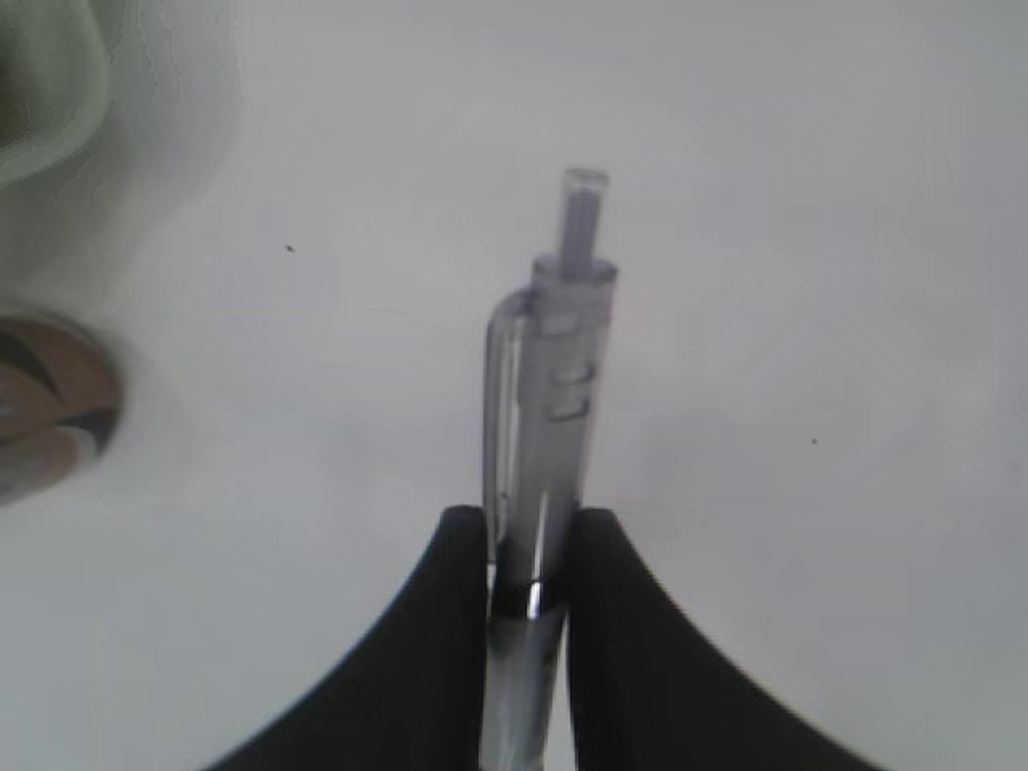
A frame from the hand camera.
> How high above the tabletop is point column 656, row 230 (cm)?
about 0.0cm
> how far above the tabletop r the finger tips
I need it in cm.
about 15.0cm
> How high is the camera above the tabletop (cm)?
about 26.6cm
